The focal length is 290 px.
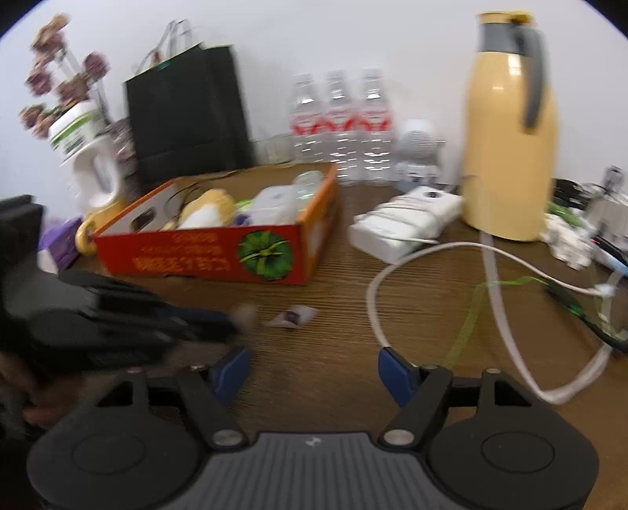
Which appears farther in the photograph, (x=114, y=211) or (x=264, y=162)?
(x=264, y=162)

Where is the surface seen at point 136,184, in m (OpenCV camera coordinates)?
(-0.447, -0.246, 0.600)

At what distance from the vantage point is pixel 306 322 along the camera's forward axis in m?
0.256

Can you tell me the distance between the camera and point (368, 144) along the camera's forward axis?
1.572 feet

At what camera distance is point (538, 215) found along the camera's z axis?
29.9 cm

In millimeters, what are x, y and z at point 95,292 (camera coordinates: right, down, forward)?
(-157, 7, 165)

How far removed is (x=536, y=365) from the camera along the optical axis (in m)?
0.180

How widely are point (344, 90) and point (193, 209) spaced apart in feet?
1.116

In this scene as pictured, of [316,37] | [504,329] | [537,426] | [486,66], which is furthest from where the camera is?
[316,37]

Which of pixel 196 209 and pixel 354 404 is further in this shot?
pixel 196 209

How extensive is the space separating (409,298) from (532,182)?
231mm

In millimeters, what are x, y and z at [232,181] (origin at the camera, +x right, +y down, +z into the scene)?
(-146, -179, 479)

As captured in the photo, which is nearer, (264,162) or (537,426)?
(537,426)

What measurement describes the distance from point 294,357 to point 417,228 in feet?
0.648

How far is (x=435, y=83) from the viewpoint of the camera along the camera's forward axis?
1.343ft

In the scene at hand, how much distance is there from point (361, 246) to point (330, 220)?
0.215 ft

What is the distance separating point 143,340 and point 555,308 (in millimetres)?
349

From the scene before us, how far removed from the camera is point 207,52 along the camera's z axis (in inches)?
14.87

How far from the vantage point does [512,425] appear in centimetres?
5.2

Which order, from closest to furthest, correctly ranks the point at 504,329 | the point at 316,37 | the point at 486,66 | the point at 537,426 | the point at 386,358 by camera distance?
the point at 537,426 < the point at 386,358 < the point at 504,329 < the point at 486,66 < the point at 316,37

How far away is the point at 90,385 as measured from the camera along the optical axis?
0.207 meters

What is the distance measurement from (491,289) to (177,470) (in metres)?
0.298

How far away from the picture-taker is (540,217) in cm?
30.2
